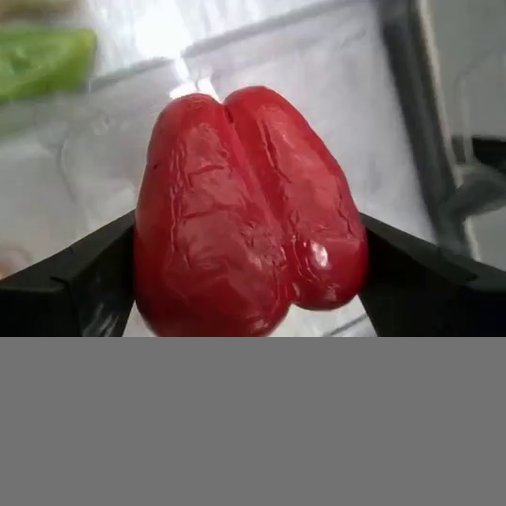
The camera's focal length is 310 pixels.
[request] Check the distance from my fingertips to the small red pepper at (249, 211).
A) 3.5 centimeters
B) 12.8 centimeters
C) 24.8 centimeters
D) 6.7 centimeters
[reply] A)
